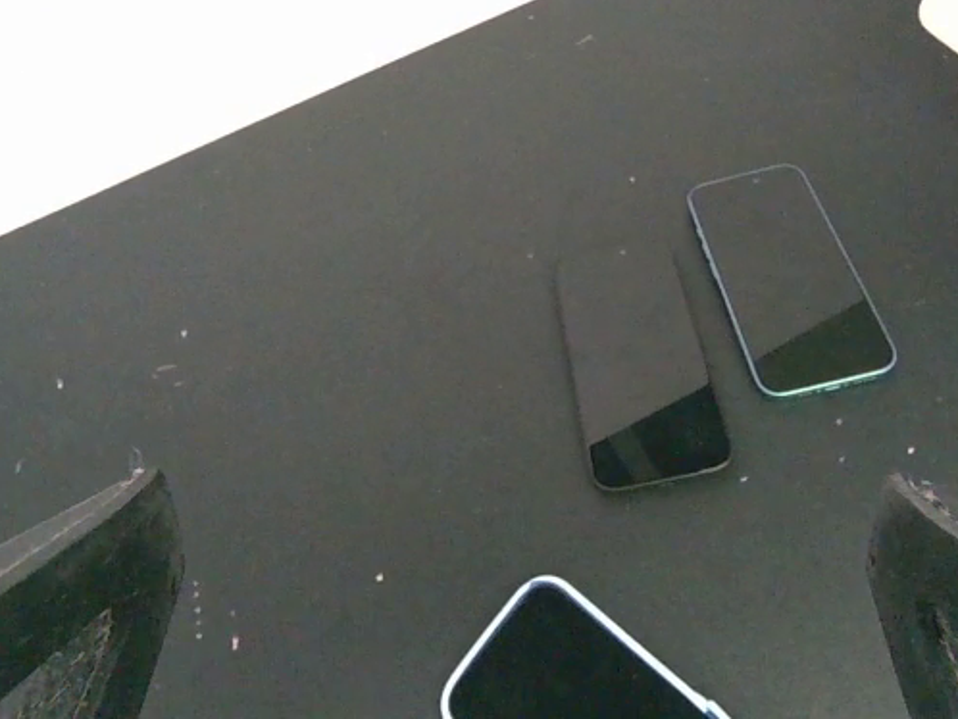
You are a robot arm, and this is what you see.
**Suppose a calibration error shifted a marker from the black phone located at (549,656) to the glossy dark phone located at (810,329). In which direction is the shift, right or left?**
right

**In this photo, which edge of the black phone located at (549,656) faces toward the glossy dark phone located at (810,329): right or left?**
right

